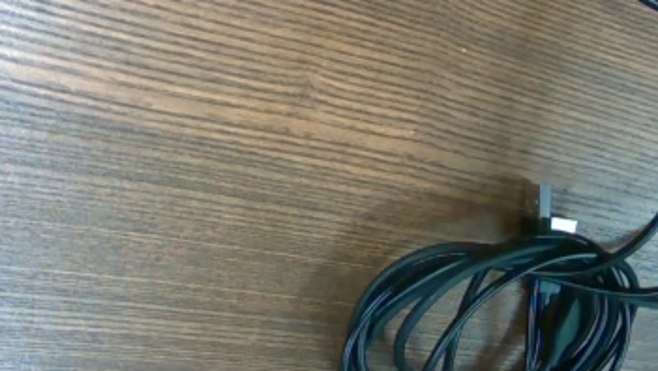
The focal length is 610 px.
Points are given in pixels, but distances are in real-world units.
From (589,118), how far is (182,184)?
5.72 inches

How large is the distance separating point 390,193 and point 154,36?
8.9 cm

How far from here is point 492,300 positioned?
227 millimetres

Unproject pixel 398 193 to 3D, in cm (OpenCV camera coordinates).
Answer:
(2.5, 0.3, 21.3)

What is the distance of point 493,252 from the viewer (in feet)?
0.621

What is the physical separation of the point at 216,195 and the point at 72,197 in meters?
0.042

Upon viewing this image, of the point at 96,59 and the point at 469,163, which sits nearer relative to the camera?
the point at 96,59

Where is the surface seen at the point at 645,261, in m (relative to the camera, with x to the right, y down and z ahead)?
(0.131, 0.031, 0.233)

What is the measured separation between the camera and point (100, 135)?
19.6 cm

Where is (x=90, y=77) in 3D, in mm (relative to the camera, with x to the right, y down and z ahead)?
(-68, -31, 192)

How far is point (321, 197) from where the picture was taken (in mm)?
209

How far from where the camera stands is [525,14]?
20.6 centimetres

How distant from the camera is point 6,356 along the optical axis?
0.675 feet

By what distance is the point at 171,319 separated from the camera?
0.211m

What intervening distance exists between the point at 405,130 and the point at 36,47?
11.2 centimetres

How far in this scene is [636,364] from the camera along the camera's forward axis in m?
0.243

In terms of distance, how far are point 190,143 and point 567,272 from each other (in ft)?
0.422

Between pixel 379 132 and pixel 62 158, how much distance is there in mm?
97

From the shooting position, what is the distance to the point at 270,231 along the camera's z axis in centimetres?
20.9
